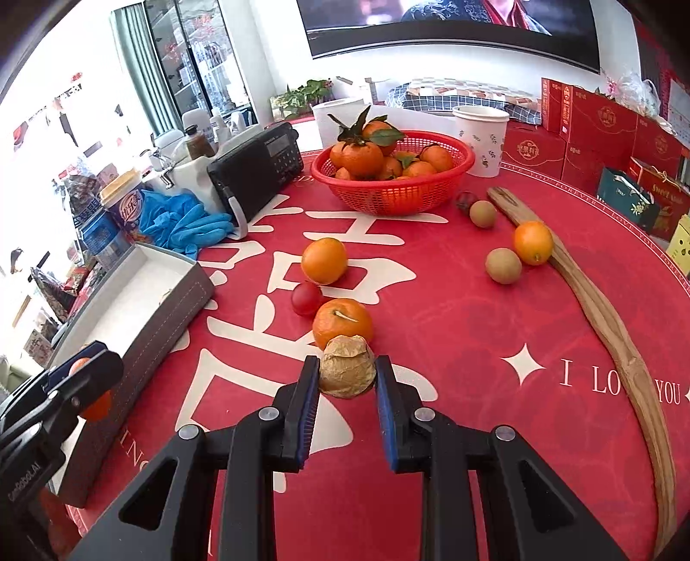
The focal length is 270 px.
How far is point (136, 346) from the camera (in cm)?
15.5
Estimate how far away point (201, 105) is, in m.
1.61
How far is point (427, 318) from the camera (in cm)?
16.6
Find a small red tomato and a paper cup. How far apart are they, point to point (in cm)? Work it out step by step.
Small red tomato: pixel (307, 297), depth ≈ 17.5 cm
Paper cup: pixel (482, 125), depth ≈ 22.5 cm
Difference in the image plane ≈ 26.0 cm
Depth difference = 22.5 - 17.5 = 5.0 cm
Straight-line distance = sqrt(difference in the image plane^2 + depth difference^2) = sqrt(26.0^2 + 5.0^2) = 26.5 cm
